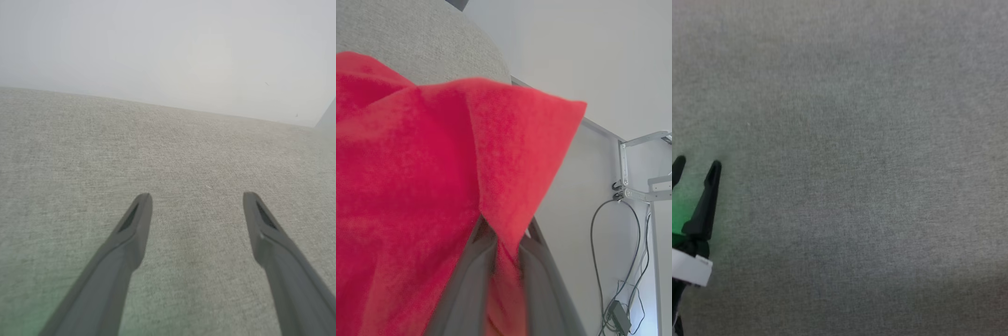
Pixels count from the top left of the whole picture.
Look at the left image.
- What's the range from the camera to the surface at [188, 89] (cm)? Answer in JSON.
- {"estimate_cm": 47.5}
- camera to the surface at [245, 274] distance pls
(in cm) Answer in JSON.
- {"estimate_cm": 12.8}
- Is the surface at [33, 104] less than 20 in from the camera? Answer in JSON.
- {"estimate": true}
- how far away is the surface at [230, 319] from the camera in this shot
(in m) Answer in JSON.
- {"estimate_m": 0.112}
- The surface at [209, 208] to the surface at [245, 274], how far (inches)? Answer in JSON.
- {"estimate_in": 1.8}
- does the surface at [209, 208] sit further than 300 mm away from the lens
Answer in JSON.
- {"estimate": false}
